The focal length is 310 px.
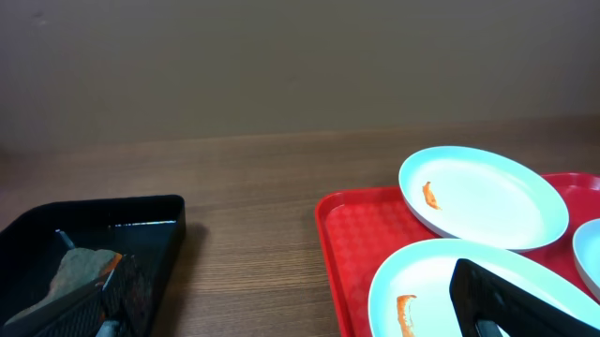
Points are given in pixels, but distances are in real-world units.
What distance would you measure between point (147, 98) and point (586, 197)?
703 millimetres

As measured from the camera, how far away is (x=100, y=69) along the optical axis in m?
0.531

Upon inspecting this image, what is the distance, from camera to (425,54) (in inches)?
22.24

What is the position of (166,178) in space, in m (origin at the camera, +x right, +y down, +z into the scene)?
(-0.213, 0.014, 0.481)

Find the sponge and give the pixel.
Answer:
(80, 281)

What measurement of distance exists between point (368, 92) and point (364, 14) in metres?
0.139

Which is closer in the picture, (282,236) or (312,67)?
(282,236)

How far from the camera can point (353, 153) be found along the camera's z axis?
536 mm

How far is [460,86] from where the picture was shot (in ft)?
1.979

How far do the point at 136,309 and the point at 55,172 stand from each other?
563 mm

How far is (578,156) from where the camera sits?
0.496 m

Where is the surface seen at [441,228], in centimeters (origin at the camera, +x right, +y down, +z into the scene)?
(15.1, 6.4, 32.6)

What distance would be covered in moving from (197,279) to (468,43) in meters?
0.598

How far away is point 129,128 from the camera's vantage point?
1.939 feet

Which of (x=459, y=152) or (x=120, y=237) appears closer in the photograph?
(x=120, y=237)

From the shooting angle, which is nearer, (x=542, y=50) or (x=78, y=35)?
(x=78, y=35)

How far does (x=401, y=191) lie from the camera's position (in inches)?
14.37

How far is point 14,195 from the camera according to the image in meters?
0.456
